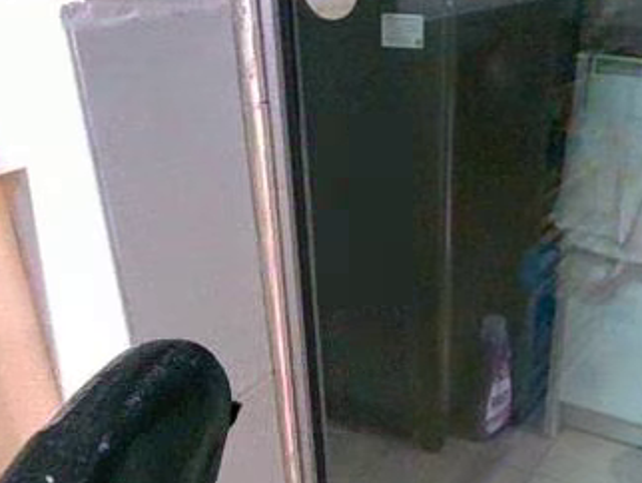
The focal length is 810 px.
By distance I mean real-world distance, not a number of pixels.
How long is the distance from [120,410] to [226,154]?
53.2 centimetres

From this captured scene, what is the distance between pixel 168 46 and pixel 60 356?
0.725 feet

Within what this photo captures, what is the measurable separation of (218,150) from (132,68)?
0.09 m

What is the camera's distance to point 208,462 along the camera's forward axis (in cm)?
9.6

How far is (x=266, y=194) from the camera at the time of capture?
64.1 centimetres

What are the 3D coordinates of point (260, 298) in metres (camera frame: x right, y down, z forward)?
(-0.047, 0.047, 0.667)

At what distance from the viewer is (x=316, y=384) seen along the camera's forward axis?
0.74 m

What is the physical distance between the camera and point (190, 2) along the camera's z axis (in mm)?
559

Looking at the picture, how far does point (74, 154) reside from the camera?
510 mm

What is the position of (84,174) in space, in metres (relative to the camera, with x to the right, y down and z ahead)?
(-0.140, -0.038, 0.514)

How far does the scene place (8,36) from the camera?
0.50 metres

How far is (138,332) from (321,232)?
0.18 meters

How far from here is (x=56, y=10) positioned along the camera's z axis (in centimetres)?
48.6

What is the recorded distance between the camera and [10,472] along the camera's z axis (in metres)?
0.07

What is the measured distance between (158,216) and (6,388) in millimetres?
157

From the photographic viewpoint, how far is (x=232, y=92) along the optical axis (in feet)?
1.97

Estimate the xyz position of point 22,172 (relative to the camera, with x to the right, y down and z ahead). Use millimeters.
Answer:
(-181, -40, 531)
